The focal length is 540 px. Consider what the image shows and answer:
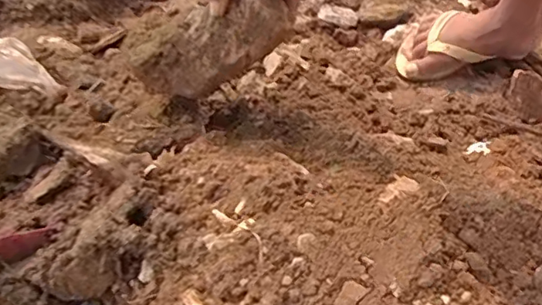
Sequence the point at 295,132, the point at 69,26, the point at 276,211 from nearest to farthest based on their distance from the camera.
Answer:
the point at 276,211, the point at 295,132, the point at 69,26

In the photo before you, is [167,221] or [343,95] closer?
[167,221]

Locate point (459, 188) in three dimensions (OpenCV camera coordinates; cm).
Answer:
(20.3, 3.8, 55.7)

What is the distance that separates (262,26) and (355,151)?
0.171 m

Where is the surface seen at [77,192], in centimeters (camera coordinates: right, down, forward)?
(-21.5, 4.7, 64.8)

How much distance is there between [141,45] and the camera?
2.754 ft

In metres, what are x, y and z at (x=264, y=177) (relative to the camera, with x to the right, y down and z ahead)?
(-0.005, 0.025, 0.531)

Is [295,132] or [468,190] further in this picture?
[295,132]

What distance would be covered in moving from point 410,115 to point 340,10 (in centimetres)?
31.6

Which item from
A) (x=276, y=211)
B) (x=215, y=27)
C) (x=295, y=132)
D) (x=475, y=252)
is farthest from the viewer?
(x=295, y=132)

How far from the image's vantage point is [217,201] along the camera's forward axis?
21.62 inches

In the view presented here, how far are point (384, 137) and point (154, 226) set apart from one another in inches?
12.10

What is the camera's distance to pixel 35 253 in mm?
595

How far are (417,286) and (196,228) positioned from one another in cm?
22.0

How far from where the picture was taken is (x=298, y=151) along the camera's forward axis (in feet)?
2.097

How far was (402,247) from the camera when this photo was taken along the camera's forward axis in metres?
0.448

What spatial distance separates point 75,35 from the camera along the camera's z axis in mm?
894

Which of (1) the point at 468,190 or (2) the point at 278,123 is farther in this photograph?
(2) the point at 278,123

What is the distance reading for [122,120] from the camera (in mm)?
733

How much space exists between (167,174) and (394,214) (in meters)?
0.256

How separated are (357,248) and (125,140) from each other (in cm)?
35.4

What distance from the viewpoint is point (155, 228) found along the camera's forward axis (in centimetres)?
54.3

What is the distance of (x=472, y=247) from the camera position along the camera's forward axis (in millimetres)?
454
